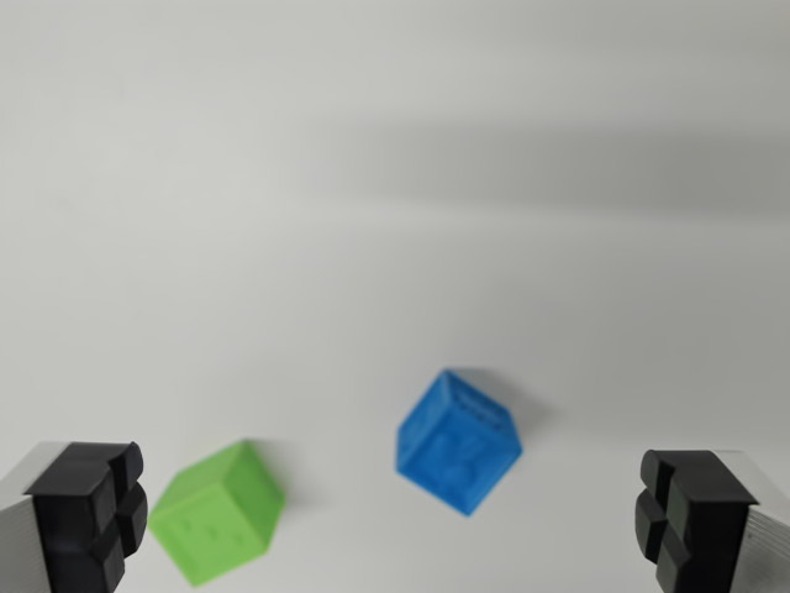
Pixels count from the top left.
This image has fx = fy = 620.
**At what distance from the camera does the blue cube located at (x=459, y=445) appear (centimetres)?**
Roughly 36.2 centimetres from the viewpoint.

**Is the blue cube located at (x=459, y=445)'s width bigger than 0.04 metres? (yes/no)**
yes

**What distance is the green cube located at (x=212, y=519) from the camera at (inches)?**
14.5 inches from the camera.

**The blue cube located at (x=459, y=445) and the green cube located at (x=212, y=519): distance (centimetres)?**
My estimate is 15.1 centimetres.

